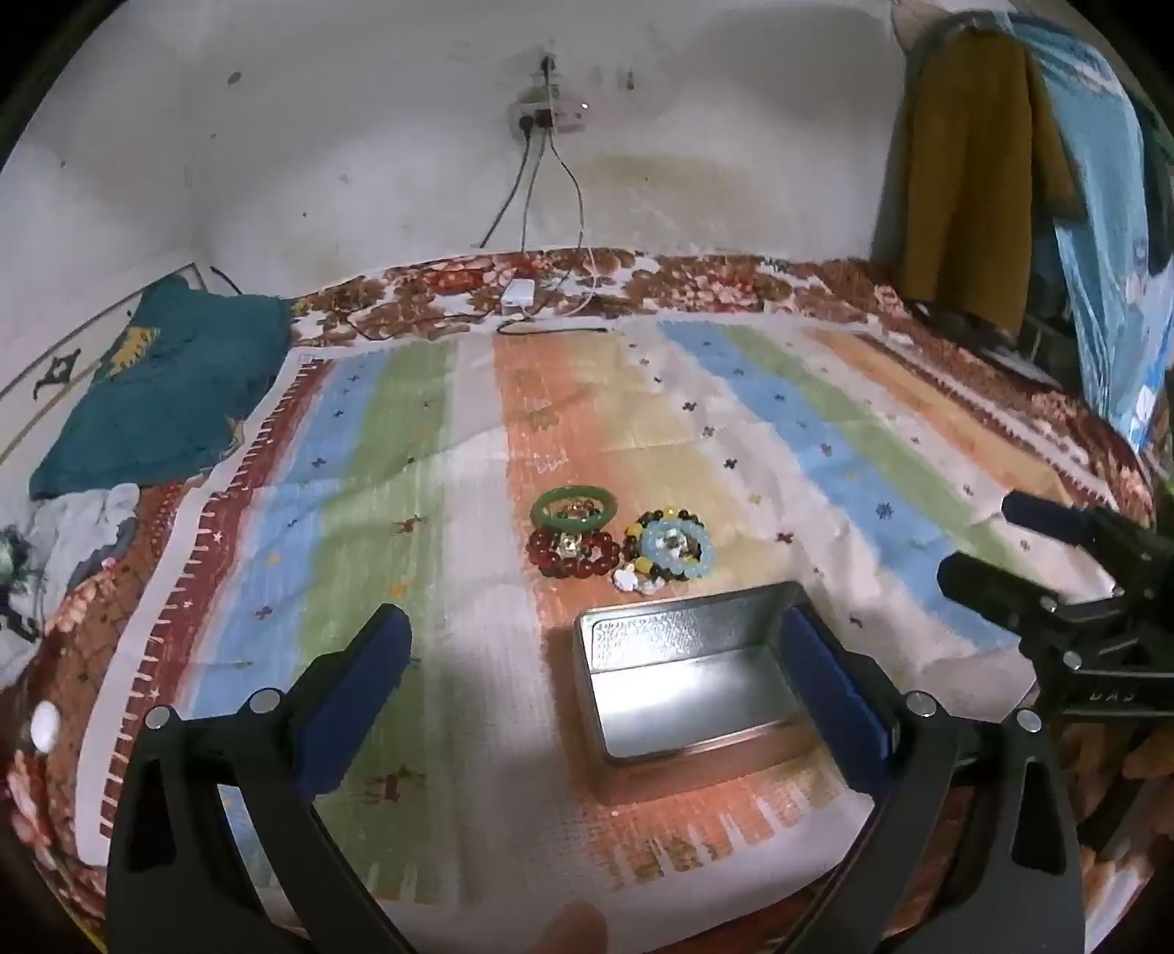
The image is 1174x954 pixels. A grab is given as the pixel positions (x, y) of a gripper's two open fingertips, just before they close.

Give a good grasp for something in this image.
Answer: [[564, 483], [589, 542]]

